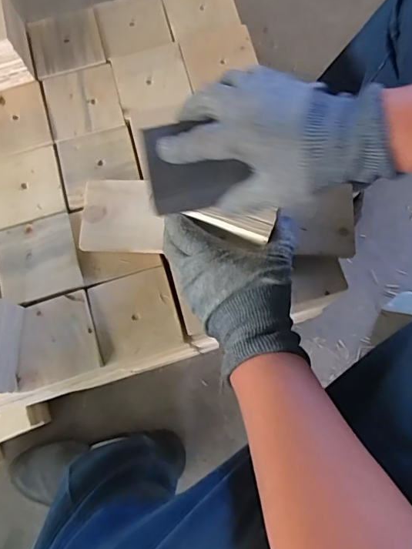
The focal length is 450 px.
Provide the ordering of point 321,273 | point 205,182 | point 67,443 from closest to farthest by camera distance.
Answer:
point 205,182 < point 321,273 < point 67,443

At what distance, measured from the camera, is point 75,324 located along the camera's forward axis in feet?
1.695

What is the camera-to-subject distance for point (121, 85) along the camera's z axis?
56.6 cm

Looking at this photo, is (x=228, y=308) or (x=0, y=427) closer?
(x=228, y=308)

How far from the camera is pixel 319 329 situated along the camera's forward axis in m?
0.800

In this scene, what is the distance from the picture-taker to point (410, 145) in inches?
12.56

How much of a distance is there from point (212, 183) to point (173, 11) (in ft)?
1.121

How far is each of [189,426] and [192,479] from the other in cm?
7.8

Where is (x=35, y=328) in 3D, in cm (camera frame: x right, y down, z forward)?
(-19.2, 5.9, 51.7)

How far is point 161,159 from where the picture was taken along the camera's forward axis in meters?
0.390

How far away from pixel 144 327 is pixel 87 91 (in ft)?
1.015

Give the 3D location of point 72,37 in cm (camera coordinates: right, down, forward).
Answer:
(-17.6, -31.4, 58.1)

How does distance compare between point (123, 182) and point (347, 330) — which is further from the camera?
point (347, 330)

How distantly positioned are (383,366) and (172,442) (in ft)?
1.488

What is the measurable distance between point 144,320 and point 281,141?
0.270 meters

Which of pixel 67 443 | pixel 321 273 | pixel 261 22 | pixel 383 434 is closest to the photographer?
pixel 383 434

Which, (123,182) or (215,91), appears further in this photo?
(123,182)

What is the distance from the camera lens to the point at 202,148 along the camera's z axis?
35.8cm

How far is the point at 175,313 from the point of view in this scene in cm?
51.1

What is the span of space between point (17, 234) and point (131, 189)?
0.146 meters

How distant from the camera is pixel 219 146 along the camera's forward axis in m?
0.348

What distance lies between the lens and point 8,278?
0.525 metres

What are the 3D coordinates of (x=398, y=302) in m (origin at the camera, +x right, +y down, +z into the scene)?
(0.318, 0.044, 0.755)
